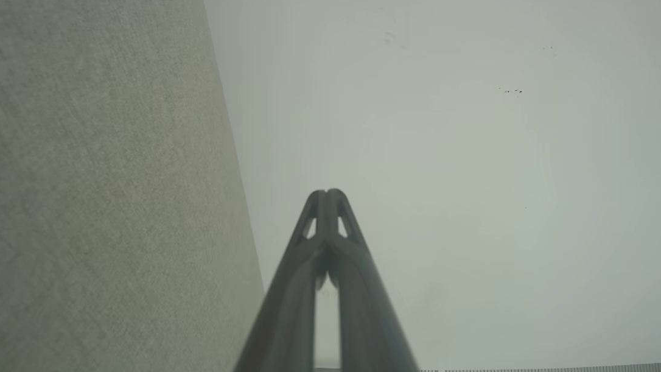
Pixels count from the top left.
- Compute the depth difference, the spot at (433, 294) minus the spot at (38, 293). Report lengths in millimetres. Number only.
= 737
- From the viewpoint of this shot, is the spot at (126, 45) under 100 millimeters away?
= No
- How much more depth does the spot at (486, 159) have than the spot at (192, 336) in millimetres? Number only.
= 383
- How far does the spot at (38, 293) sit from the spot at (486, 159) in millimetres? Number only.
= 730
